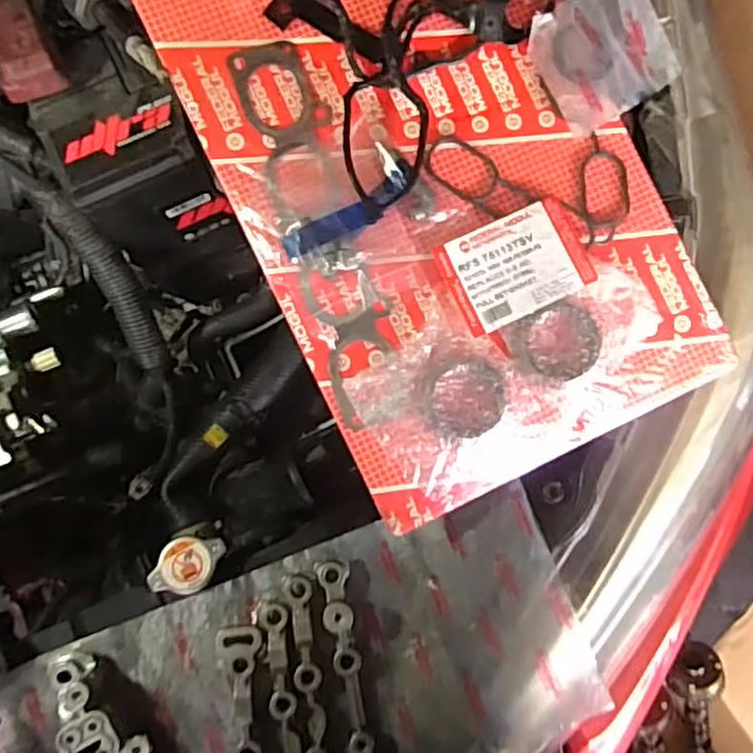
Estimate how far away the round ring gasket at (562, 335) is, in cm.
48.5
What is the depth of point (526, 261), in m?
0.483
